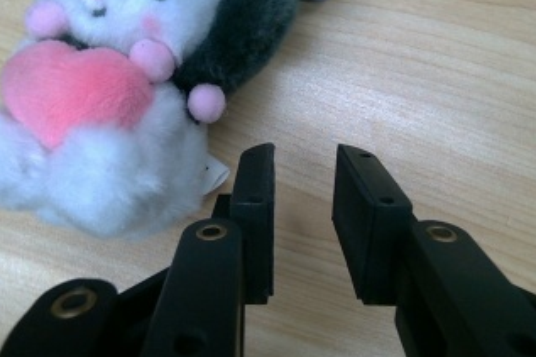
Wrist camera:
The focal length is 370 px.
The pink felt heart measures 29 millimetres across.
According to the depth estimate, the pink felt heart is 76 millimetres from the camera.
